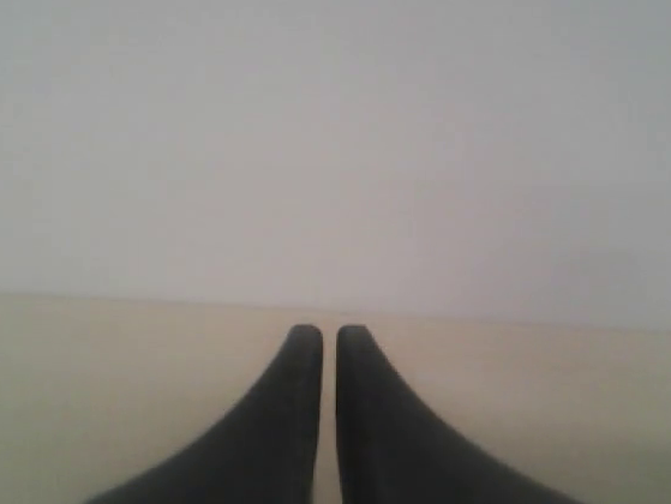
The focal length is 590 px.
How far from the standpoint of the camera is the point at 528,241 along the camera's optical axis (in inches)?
26.67

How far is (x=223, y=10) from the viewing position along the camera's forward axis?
0.584 meters

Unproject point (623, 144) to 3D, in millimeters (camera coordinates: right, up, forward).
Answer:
(307, 115, 629)

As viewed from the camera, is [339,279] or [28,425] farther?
[339,279]

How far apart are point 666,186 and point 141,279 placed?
0.605 meters

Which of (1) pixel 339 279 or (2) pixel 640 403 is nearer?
(2) pixel 640 403

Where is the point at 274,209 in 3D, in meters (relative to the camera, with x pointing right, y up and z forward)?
(-0.070, 0.049, 0.673)

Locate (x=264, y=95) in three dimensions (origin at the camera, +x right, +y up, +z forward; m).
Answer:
(-0.075, 0.165, 0.619)

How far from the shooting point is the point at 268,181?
0.659 metres

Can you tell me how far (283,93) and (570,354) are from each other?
41.7 cm

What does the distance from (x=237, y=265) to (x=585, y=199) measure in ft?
1.323

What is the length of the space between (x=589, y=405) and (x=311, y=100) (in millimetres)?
404

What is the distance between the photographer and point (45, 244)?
2.277ft

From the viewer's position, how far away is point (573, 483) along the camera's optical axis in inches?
18.01

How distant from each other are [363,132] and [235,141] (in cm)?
13.9

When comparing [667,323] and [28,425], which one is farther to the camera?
[667,323]

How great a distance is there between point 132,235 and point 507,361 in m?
0.441

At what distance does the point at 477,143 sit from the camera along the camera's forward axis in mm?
634

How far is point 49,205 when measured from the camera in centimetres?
67.5

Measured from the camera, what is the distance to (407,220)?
672 millimetres

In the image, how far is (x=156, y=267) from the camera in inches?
27.70
